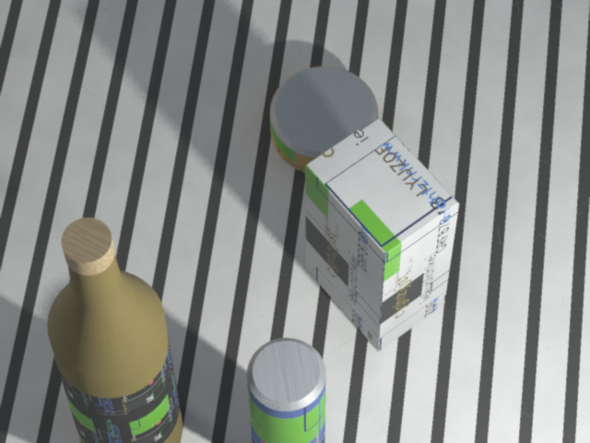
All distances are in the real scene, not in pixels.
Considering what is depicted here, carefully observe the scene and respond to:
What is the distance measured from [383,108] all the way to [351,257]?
0.703 feet

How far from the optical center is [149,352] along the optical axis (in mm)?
1174

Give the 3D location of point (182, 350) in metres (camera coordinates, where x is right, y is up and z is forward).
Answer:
(-0.084, -0.097, 1.380)

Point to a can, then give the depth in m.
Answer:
(318,113), 1.436 m

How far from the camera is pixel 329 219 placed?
129.3cm

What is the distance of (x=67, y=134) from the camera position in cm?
147.0

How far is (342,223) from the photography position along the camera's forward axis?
1275 mm

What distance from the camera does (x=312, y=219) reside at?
4.353 feet

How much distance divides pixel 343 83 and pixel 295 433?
32.2cm

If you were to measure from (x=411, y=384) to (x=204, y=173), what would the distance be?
241 mm

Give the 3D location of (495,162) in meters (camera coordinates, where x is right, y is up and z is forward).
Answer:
(0.159, 0.046, 1.454)

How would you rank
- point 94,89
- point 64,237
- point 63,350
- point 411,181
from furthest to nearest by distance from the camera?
point 94,89
point 411,181
point 63,350
point 64,237

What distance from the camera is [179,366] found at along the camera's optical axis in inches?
54.08

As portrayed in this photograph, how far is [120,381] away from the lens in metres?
1.180

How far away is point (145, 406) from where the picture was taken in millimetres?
1230

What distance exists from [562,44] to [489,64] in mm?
64

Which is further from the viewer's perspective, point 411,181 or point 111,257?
point 411,181

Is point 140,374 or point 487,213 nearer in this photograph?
point 140,374
